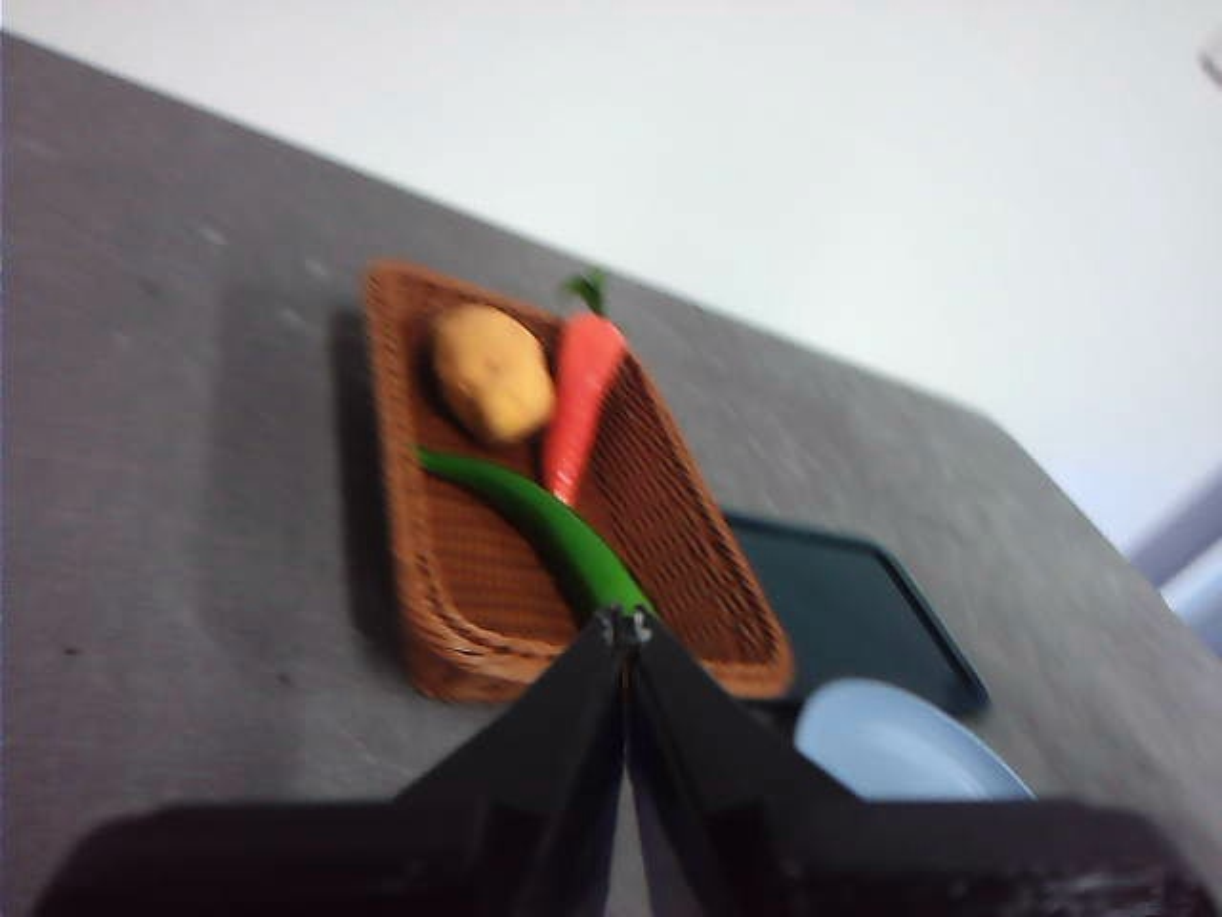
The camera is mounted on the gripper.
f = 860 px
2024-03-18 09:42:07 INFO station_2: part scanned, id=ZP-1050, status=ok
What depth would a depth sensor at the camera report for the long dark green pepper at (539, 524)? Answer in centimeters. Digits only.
44.4
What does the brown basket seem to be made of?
It seems to be made of a woven, wicker-like material.
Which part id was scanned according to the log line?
ZP-1050
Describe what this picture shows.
A gripper reaches toward a brown woven basket of vegetable-like items on a grey surface, with a dark tray-like object and a pale blue dish-like object nearby.
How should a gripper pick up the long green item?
Gently pinch it across its middle.
